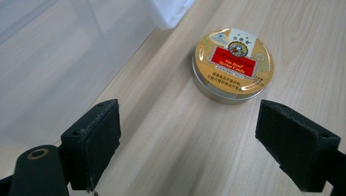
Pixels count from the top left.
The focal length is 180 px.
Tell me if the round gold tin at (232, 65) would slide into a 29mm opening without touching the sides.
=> Nope.
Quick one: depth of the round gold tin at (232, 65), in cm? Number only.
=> 15.2
